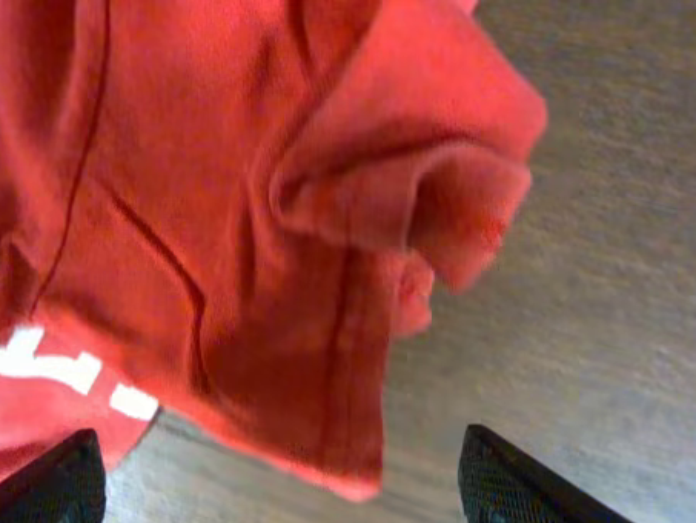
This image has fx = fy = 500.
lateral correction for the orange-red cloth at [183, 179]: Left by 0.023 m
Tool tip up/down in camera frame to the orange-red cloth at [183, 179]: Up
